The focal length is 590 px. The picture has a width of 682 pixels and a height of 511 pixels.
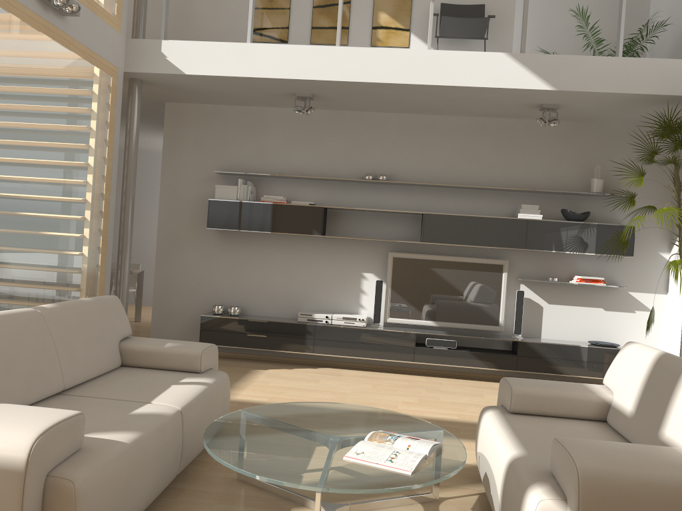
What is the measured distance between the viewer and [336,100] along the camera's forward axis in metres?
5.82

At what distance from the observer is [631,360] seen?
305cm

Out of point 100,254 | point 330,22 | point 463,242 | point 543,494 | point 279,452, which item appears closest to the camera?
point 543,494

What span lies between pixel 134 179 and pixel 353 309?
100 inches

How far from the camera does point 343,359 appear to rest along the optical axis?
626cm

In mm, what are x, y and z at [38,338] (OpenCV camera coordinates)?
(-1457, 399, 2843)

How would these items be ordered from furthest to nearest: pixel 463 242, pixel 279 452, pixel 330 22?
pixel 330 22 → pixel 463 242 → pixel 279 452

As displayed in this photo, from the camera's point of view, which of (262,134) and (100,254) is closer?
(100,254)

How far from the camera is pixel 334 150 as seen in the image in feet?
20.5

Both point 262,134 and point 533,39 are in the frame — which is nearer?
point 262,134

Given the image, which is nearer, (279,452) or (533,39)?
(279,452)

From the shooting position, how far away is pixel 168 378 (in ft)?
11.1

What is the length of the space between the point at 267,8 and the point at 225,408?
447 centimetres

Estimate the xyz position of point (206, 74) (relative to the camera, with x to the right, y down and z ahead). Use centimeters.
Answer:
(-120, -161, 525)

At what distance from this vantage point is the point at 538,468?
7.72 ft

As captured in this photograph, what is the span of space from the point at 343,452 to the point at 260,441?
14.7 inches

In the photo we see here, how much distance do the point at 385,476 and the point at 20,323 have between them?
1.82 metres

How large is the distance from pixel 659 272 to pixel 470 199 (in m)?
2.03

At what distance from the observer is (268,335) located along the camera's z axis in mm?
6033

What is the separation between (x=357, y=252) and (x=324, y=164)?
100cm

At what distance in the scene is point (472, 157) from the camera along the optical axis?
20.1 feet

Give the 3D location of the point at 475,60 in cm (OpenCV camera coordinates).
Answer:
(115, -167, 504)

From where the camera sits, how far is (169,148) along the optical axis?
21.1 feet
